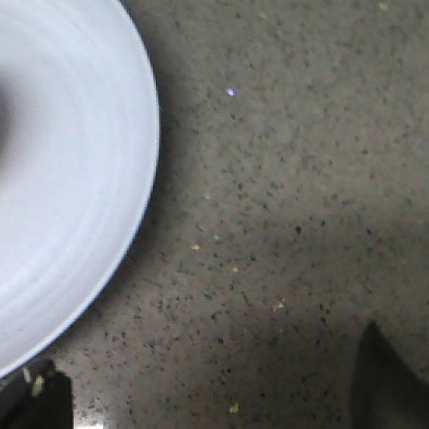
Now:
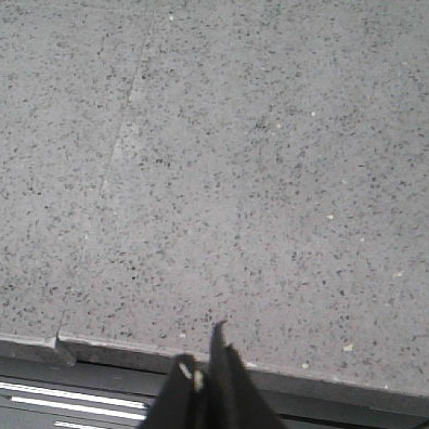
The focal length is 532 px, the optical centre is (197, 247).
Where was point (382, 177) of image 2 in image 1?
[249, 180]
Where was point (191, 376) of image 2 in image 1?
on the gripper
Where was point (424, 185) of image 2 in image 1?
[297, 183]
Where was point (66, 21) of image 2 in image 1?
out of view
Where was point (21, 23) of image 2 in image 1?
out of view
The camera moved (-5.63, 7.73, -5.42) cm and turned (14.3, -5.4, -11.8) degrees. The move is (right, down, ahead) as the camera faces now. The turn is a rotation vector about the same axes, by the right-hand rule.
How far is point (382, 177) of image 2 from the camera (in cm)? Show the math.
Match in image 1: (249, 180)
Lens distortion: small
Without the rotation = (249, 180) rotated by (-14.3, 5.4, 11.8) degrees = (299, 330)
Disparity in y = 330 - 177 = 153 px
Pixels from centre = 330 - 247 = 83 px
Depth = (focal length * move down - pixels from centre * move ahead) / disparity = (532 * 7.73 - 83 * (-5.42)) / 153 = (4112.36 - (-449.86)) / 153 = 4562.22 / 153 = 29.8 cm
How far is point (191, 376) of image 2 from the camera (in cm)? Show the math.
Match in image 1: it moves with the camera, so can't triangulate
Estimated depth: about 10.0 cm
